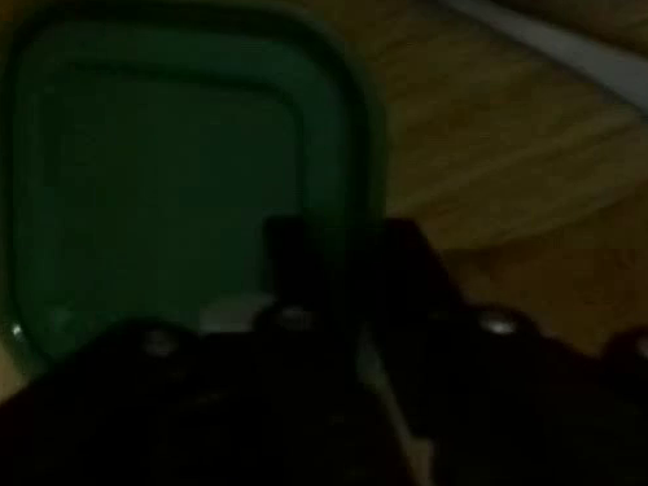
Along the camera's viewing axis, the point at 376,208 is 6.8 in out.
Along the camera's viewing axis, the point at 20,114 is 7.4 in out.
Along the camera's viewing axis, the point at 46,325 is 8.1 in out.
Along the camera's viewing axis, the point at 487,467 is 4.6 in out.
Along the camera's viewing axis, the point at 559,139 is 9.3 in out.
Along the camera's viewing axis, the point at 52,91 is 7.3 in out.
